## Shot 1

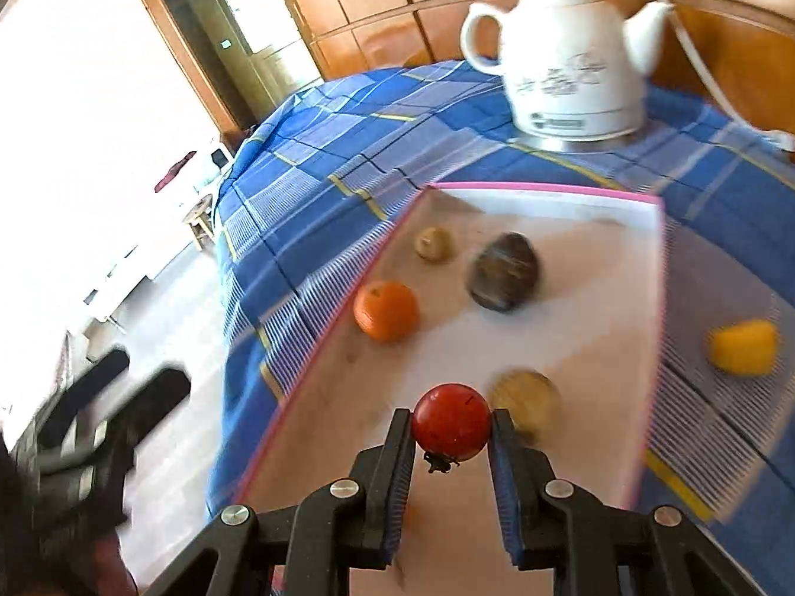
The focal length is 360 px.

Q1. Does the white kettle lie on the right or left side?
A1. right

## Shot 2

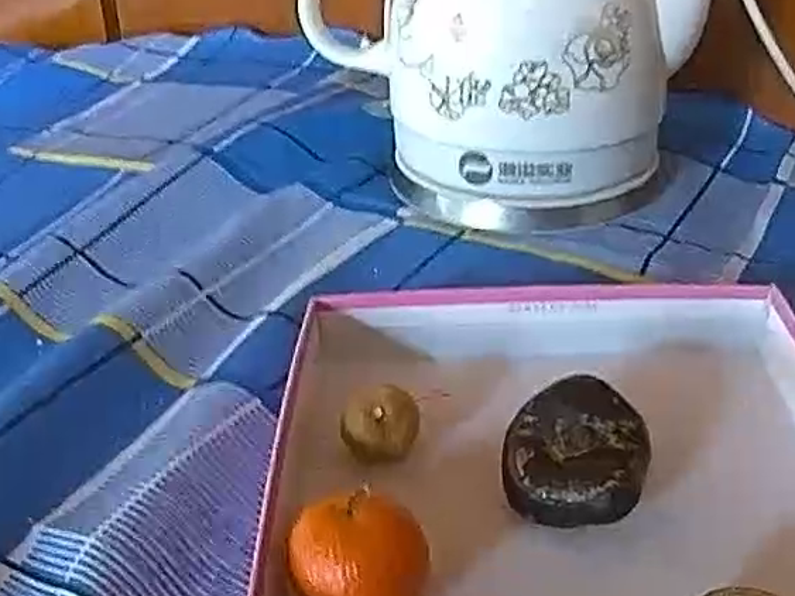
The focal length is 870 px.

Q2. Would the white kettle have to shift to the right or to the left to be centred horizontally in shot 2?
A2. left

